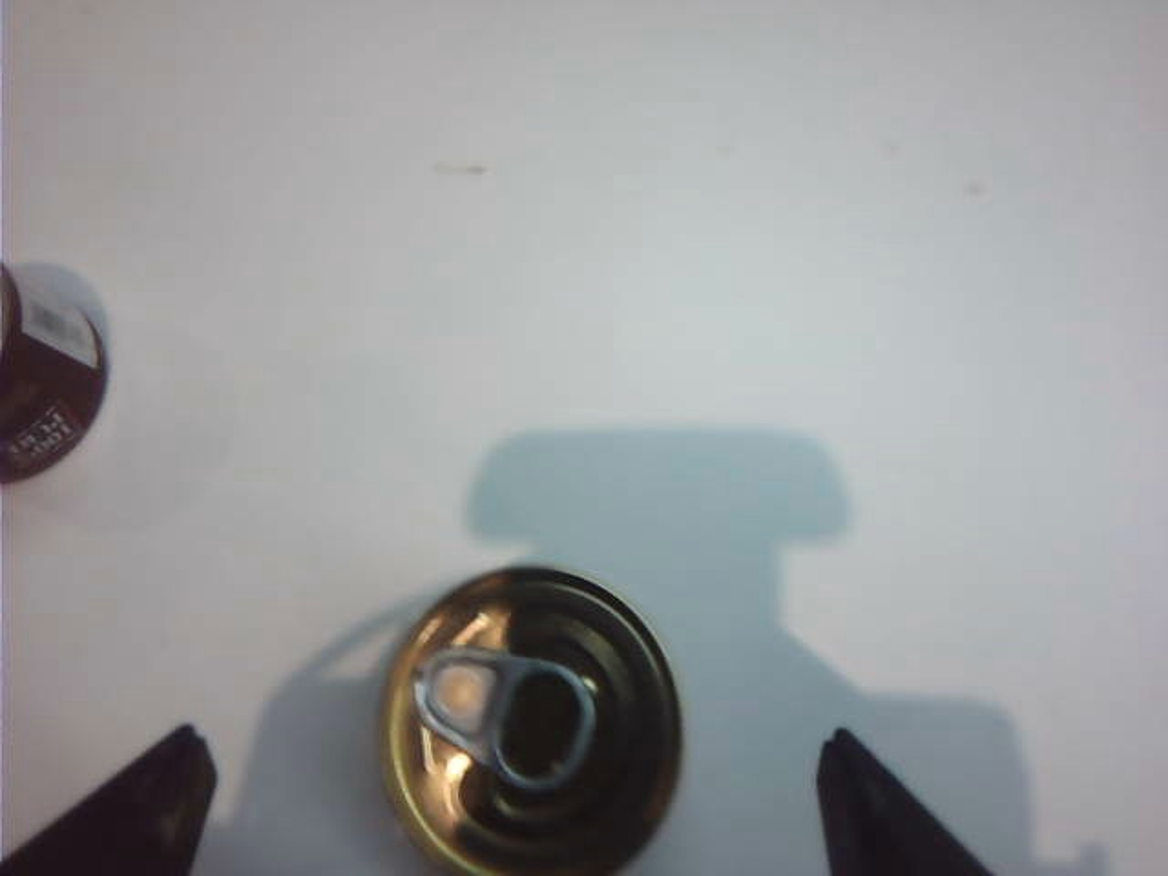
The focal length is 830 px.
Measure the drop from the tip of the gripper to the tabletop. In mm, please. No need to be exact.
around 90 mm
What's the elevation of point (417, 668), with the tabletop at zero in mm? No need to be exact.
around 38 mm
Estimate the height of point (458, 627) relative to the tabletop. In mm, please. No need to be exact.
around 38 mm
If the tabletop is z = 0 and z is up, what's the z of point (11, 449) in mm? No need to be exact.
around 19 mm
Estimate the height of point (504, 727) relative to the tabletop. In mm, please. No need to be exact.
around 37 mm
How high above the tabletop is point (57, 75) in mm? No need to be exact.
around 0 mm
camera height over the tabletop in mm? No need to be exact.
around 191 mm
